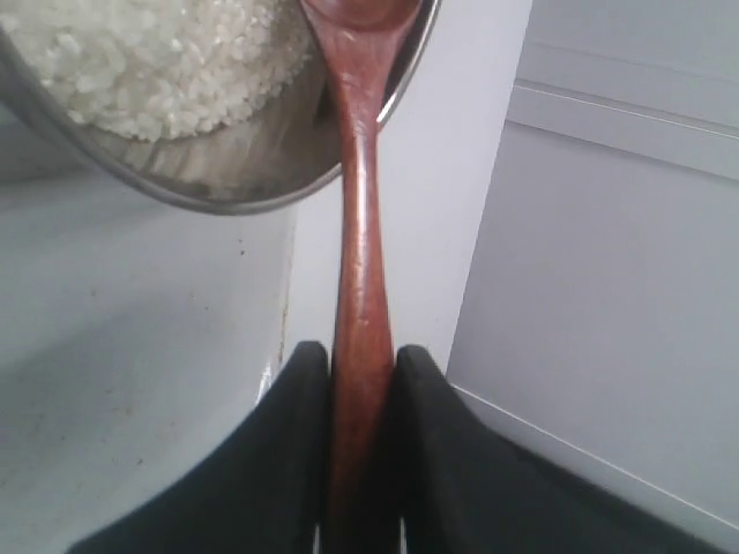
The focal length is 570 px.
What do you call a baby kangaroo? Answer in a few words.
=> A joey
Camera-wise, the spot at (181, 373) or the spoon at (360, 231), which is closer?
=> Of the two, the spot at (181, 373) and the spoon at (360, 231), the one nearest the camera is the spoon at (360, 231).
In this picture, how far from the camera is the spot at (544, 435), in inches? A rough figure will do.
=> The distance between the camera and the spot at (544, 435) comes out to 40 inches.
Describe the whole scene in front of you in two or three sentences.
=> My dark gripper is holding a reddish-brown spoon that reaches toward a metal bowl containing white, rice-like grains. The bowl is at the upper left, over a pale surface with small specks on it. Plain light-grey panels fill the right side of the view.
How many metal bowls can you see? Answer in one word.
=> One
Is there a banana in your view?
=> No, there isn't.
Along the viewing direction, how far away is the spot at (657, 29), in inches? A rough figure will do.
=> In this image, the depth of the spot at (657, 29) is roughly 28 inches.
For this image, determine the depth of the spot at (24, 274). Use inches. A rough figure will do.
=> The spot at (24, 274) has a depth from the camera of 6 inches.
